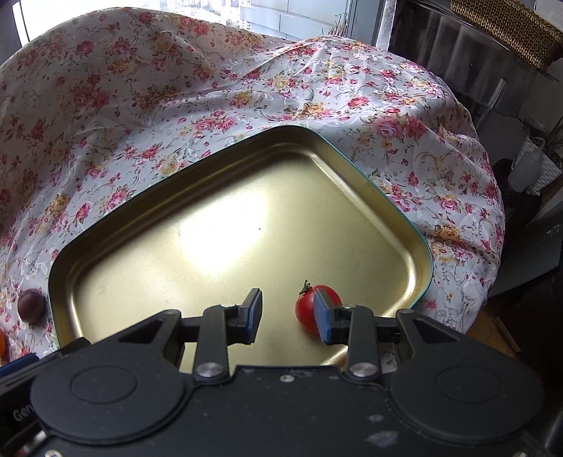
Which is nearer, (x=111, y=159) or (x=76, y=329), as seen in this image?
(x=76, y=329)

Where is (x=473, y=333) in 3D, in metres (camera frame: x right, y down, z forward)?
(0.508, 0.285, 0.552)

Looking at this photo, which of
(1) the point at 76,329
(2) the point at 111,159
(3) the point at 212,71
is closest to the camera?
(1) the point at 76,329

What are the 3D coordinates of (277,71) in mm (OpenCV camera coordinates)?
(-17, -251, 362)

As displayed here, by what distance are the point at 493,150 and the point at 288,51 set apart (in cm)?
56.3

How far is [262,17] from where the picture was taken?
2.620 meters

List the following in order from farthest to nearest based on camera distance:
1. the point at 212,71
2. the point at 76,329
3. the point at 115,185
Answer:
the point at 212,71, the point at 115,185, the point at 76,329

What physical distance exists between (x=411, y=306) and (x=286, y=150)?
192 millimetres

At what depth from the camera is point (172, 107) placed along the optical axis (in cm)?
32.1

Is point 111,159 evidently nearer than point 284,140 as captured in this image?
No

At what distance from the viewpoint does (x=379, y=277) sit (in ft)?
0.679

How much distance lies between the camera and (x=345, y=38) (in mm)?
406

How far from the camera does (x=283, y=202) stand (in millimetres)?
241

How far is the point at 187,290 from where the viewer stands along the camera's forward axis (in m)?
0.199

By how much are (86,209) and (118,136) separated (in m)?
0.122

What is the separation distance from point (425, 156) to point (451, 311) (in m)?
0.167

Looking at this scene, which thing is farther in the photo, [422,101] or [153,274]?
[422,101]

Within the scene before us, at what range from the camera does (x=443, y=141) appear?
245 millimetres

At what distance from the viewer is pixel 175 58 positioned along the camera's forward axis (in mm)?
310

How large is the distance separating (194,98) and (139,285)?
0.871ft

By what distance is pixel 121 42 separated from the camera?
23.9 cm

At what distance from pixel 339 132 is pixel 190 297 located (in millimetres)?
213

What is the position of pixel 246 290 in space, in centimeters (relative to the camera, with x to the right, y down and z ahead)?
(-3.3, 4.7, 20.1)
